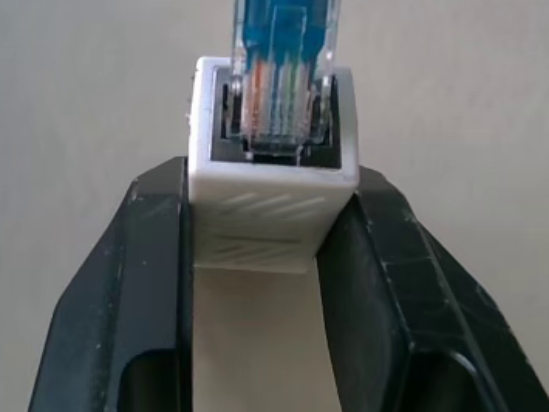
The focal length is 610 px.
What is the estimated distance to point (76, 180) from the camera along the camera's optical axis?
0.100 meters

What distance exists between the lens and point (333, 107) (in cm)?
8.2

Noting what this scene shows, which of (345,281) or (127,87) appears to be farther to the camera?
(127,87)

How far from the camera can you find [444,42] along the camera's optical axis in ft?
0.414

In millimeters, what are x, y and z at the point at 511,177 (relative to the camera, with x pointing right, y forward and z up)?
(45, 122, 6)

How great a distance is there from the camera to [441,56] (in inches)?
4.93

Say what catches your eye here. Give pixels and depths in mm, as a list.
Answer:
- white coupler (271, 200): 80 mm

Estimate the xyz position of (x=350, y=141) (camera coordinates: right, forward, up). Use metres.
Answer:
(0.010, 0.080, 0.008)

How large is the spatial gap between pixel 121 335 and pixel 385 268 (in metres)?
0.030

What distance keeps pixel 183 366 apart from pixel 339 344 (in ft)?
0.084

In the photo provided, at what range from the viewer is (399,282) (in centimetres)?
7.0

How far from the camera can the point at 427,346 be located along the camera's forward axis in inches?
2.53

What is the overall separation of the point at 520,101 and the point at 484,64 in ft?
0.034

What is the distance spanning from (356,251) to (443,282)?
0.037 ft

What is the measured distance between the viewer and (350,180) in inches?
3.07

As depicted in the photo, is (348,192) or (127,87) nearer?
(348,192)

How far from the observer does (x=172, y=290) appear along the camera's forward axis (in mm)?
66
